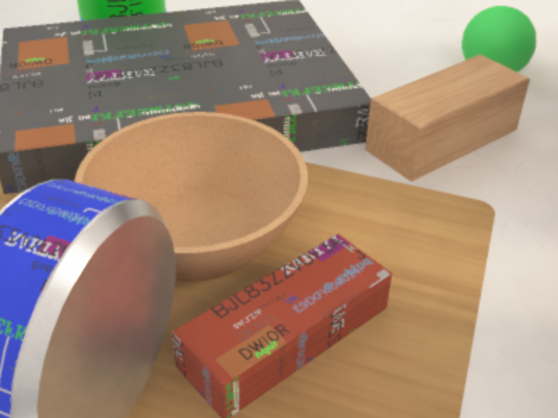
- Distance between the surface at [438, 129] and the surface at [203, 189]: 116 mm
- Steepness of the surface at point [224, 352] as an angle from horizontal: 0 degrees
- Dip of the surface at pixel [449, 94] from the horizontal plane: 0 degrees
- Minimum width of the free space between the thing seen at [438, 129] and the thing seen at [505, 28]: 22 mm
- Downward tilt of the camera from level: 40 degrees
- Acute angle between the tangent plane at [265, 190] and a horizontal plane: 56 degrees
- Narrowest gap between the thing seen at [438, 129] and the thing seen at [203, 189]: 58 mm
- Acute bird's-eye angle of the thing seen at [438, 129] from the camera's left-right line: 37 degrees
